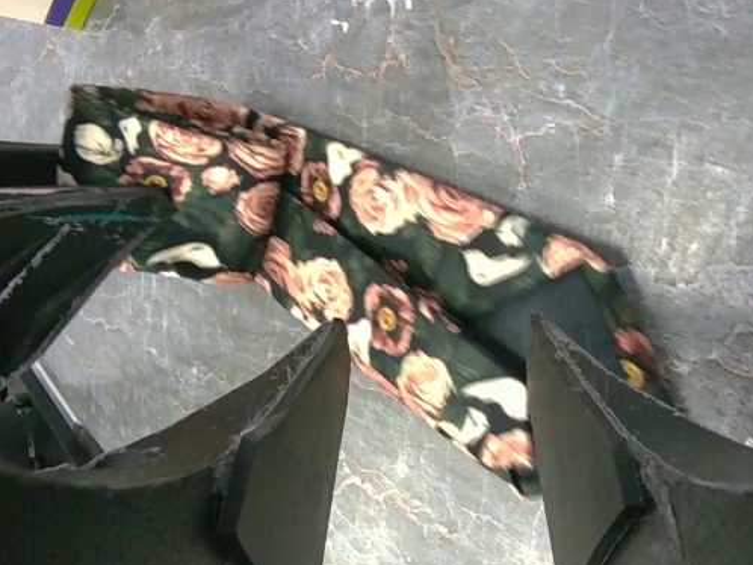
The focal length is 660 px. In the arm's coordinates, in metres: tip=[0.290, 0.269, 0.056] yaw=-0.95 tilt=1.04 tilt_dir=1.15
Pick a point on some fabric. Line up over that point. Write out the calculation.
Fabric: pixel (386, 253)
Where the gripper would land: (547, 314)
Offset right in the image ≈ -0.059 m
Offset up in the image ≈ 0.017 m
Image right, in the arm's axes = (cos(yaw), sin(yaw)) = (cos(-0.95), sin(-0.95)) = (0.582, -0.813)
Image up, in the arm's axes = (-sin(yaw), cos(yaw)) = (0.813, 0.582)
Move = offset right * image right + offset up * image up = -0.059 * (0.582, -0.813) + 0.017 * (0.813, 0.582) = (-0.021, 0.058) m
Target = tip + move = (0.290, 0.269) + (-0.021, 0.058) = (0.269, 0.327) m
Length of the move = sqrt((-0.021)^2 + 0.058^2) = 0.062 m
Already lined up (within 0.02 m)? 0.062 >= 0.02, so no
